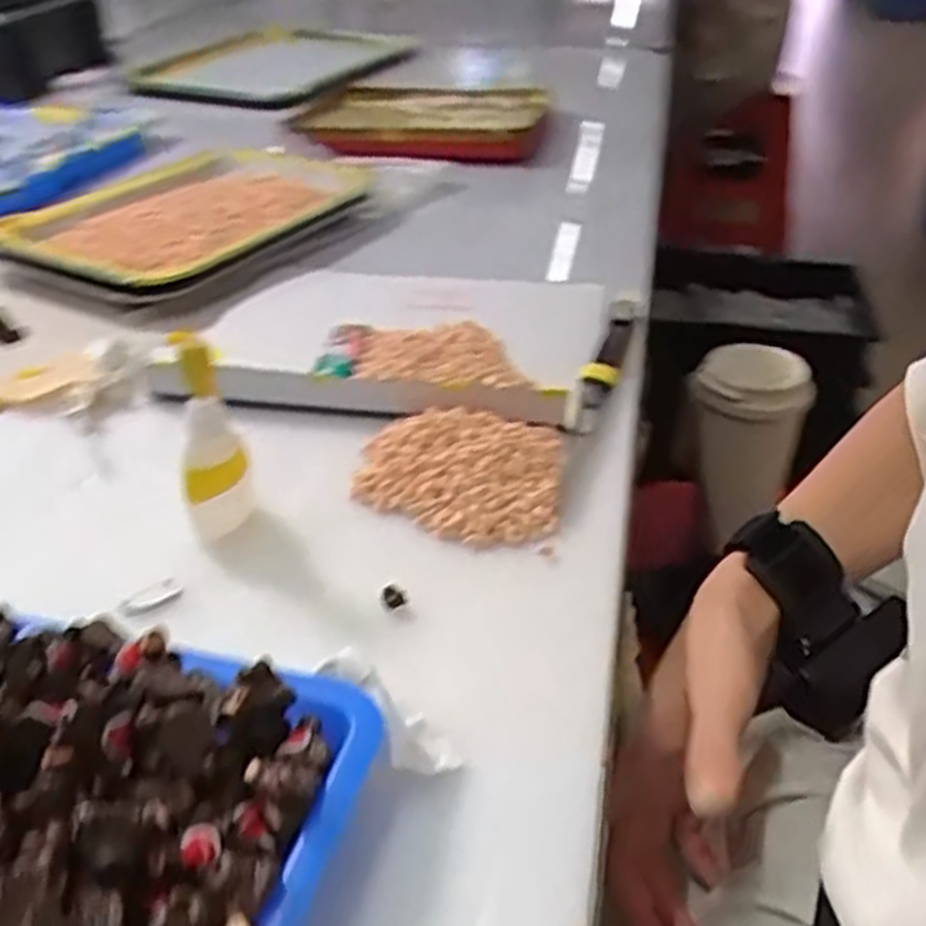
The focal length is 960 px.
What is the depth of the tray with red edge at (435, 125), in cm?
100.1
